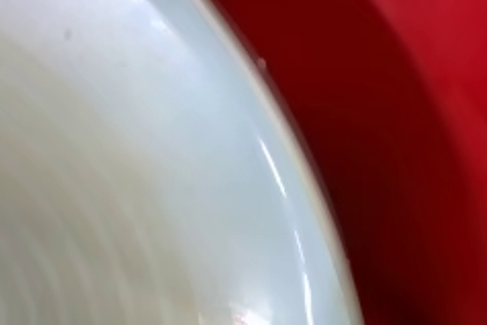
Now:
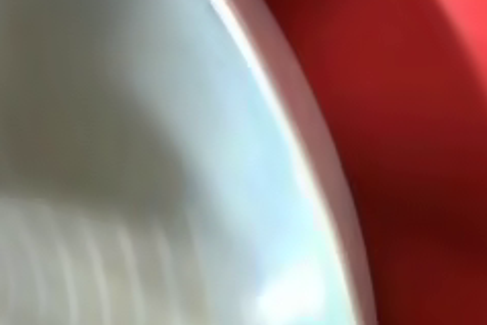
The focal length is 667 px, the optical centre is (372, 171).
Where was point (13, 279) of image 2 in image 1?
out of view
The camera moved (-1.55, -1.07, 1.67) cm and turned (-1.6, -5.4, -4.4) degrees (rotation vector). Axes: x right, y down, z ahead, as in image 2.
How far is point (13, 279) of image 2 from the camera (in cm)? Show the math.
In image 1: out of view, so can't triangulate
Depth ~ 11.6 cm
